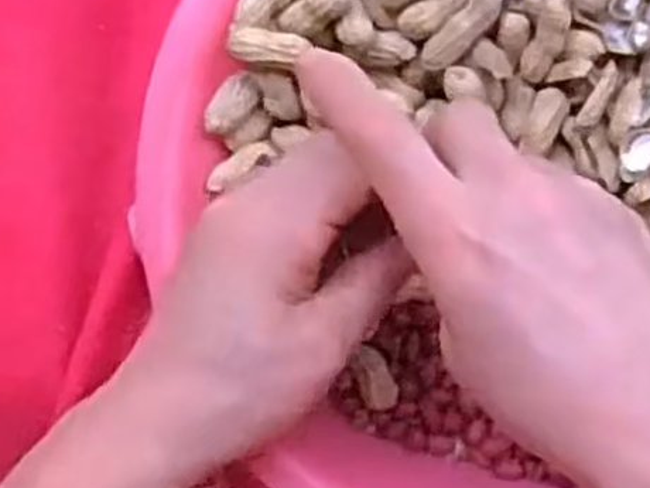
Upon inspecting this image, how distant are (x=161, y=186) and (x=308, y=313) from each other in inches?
3.52

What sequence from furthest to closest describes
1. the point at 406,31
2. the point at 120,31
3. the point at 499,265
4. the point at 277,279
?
the point at 120,31 > the point at 406,31 > the point at 277,279 > the point at 499,265

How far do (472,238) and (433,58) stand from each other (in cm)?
12.2

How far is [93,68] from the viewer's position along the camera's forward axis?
390 mm

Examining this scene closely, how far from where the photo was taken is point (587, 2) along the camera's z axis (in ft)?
1.11

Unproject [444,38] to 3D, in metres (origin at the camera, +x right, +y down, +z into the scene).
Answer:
(0.042, -0.072, 0.348)

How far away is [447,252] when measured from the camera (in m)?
0.25

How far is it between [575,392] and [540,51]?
158mm

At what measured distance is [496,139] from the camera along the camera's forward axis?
0.899 feet

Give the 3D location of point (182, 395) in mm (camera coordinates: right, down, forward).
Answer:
(-40, 43, 290)

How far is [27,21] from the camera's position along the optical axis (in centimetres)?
38.0

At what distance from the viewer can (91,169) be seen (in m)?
0.39

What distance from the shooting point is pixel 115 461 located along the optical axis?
0.29 meters

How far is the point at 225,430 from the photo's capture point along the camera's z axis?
29.3cm

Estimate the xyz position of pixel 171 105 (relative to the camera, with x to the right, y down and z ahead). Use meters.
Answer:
(-0.051, -0.047, 0.355)

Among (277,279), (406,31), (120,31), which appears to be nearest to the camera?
(277,279)

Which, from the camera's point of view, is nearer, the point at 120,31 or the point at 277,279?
the point at 277,279

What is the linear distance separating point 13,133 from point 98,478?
148mm

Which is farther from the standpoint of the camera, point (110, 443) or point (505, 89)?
point (505, 89)

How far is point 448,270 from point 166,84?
5.79 inches

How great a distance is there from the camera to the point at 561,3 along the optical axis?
33.8 centimetres

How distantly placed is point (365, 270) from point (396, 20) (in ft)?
0.32

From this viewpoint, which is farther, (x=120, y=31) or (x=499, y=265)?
(x=120, y=31)
